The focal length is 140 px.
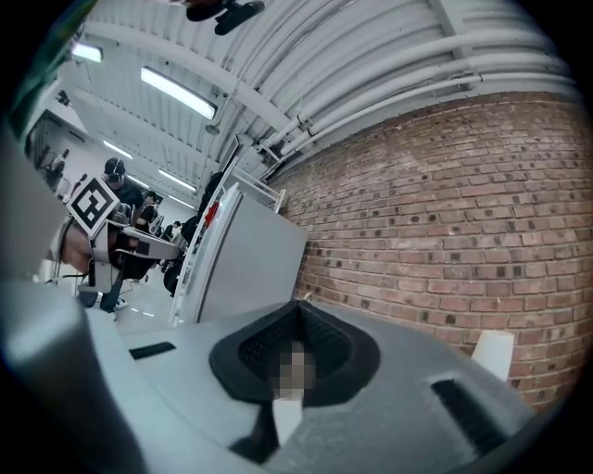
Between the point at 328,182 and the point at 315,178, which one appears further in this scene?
the point at 315,178

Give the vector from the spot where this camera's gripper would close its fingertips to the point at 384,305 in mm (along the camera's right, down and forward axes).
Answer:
(380, 266, 402)

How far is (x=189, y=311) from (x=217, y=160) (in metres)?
3.187

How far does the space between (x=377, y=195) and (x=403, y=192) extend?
0.150 m

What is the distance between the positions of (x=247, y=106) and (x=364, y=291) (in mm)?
2057

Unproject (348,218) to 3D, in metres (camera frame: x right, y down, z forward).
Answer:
(0.317, -0.093, 0.839)

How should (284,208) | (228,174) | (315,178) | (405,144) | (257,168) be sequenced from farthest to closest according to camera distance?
(257,168) → (284,208) → (315,178) → (228,174) → (405,144)

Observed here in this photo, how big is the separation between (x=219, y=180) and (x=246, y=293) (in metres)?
0.998

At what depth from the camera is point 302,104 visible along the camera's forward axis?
1275 mm

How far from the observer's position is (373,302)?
1.797ft

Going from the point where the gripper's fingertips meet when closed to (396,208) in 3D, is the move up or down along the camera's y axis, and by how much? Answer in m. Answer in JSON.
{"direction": "up", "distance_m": 0.178}

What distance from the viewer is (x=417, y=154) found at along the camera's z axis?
614 mm

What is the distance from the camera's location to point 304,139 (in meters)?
1.314

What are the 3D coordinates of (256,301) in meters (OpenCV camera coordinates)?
(-0.219, 0.357, 0.665)

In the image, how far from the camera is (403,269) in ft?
1.674

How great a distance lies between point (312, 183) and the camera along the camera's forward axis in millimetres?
1290

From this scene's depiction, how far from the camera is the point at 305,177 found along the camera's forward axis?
1451mm

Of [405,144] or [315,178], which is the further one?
[315,178]

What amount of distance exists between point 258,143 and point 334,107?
4.520 ft

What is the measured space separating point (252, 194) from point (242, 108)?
129.5cm

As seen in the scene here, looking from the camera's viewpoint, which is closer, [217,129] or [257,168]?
[217,129]

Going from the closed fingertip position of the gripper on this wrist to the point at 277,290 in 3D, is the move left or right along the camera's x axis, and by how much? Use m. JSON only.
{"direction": "left", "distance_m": 0.112}

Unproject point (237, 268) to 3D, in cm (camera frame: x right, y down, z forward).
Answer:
(-28.4, 16.5, 61.2)

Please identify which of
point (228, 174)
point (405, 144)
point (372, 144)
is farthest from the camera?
point (228, 174)

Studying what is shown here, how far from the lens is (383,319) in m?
0.484

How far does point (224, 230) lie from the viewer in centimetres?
57.9

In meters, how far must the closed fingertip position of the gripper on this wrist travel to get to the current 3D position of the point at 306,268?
0.850
